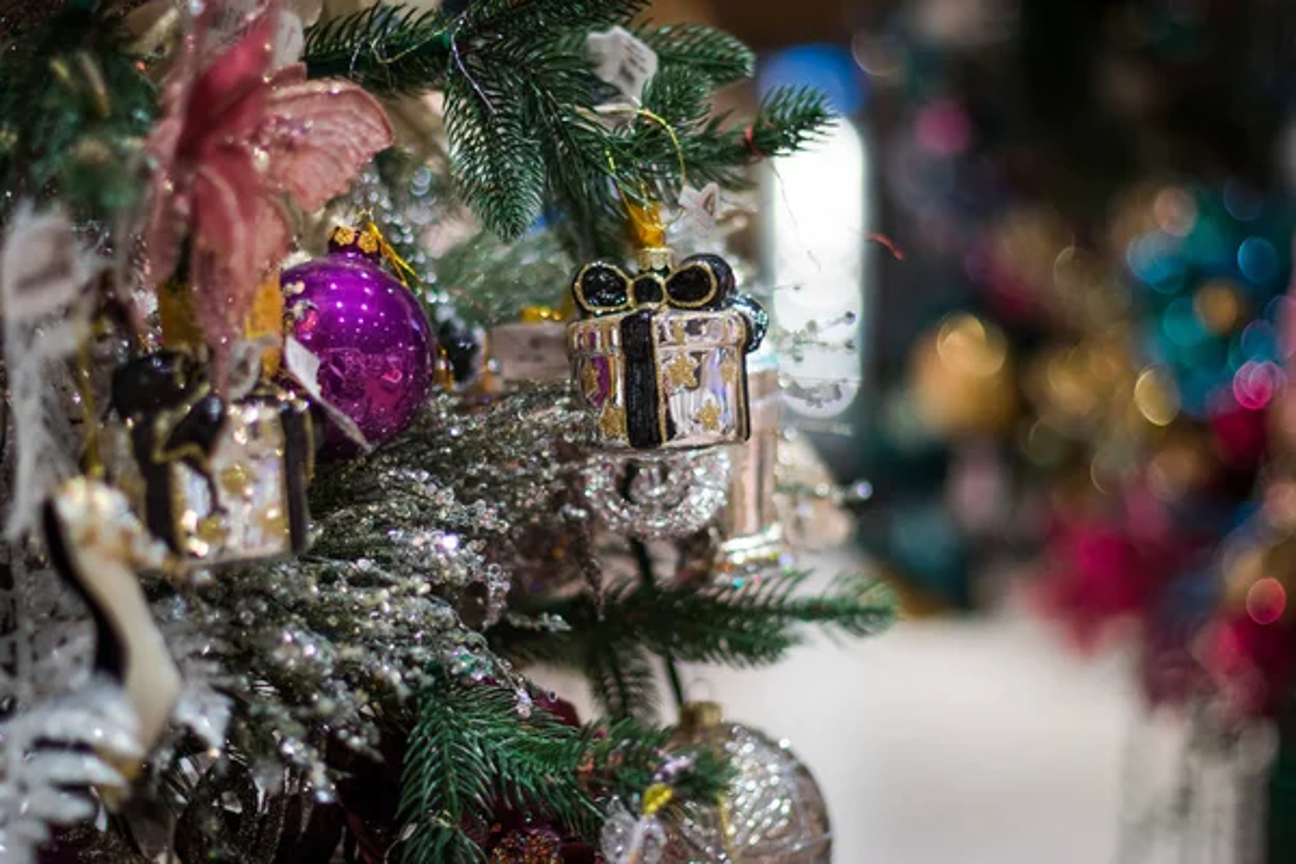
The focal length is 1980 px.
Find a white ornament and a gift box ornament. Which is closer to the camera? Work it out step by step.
White ornament: at (657, 491), depth ≈ 97.3 cm
Gift box ornament: at (214, 463), depth ≈ 75.2 cm
Compare the depths: 75.2 < 97.3
Closer to the camera: gift box ornament
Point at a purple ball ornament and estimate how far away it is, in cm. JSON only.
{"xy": [361, 338], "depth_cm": 86.6}
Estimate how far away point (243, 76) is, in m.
0.745
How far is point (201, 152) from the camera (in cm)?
74.3
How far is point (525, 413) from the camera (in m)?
0.914
